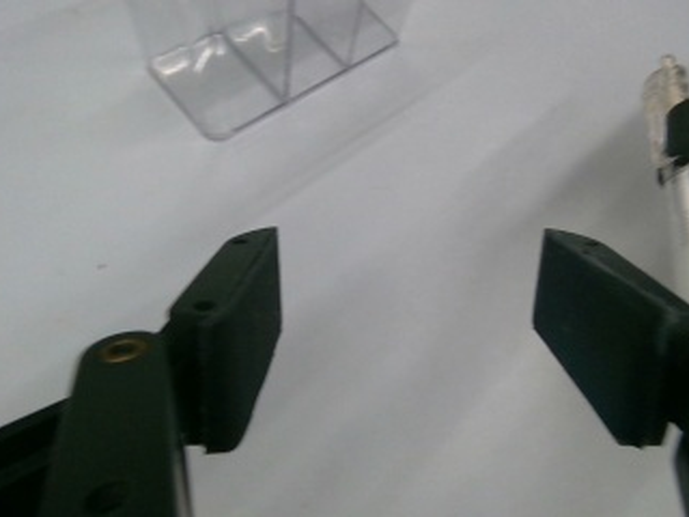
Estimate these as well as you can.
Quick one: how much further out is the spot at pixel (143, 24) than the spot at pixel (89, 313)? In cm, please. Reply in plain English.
Approximately 4.5 cm.
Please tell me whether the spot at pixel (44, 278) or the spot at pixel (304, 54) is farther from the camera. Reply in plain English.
The more distant is the spot at pixel (304, 54).
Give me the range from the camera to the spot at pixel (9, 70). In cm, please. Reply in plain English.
It's roughly 22.4 cm from the lens.
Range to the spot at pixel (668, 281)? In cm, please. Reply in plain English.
The spot at pixel (668, 281) sits about 22.8 cm away.
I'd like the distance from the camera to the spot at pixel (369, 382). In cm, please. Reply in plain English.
Around 19.2 cm.
